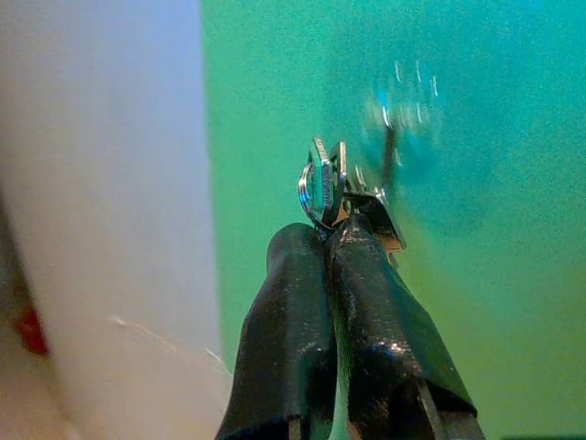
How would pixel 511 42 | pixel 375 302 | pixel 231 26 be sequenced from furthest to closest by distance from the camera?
pixel 231 26 > pixel 511 42 > pixel 375 302

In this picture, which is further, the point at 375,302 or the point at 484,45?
the point at 484,45

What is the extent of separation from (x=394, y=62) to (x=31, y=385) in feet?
3.39

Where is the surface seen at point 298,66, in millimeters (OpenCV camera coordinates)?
(2, -51, 128)

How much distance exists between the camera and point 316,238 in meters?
0.09

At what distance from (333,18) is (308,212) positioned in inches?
2.44

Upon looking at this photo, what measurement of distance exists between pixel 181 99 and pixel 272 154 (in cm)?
6.7

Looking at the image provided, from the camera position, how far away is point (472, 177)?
100 mm

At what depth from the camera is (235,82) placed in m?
0.15

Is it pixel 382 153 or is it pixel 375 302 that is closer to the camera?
pixel 375 302

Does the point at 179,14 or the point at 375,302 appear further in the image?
the point at 179,14

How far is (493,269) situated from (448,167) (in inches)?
1.21

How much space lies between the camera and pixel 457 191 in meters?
0.10

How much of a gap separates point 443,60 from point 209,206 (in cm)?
13.6

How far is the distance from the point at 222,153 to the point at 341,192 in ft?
0.30

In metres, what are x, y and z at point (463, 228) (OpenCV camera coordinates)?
(0.048, 0.004, 0.104)

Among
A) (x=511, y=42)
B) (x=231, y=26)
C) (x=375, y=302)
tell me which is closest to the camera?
(x=375, y=302)

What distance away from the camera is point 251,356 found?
0.06 metres

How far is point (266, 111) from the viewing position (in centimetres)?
14.5

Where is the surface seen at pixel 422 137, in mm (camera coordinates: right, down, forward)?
(37, -22, 104)

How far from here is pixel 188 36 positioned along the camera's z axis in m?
0.17

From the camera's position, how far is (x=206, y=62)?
0.16 meters

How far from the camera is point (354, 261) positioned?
77 mm
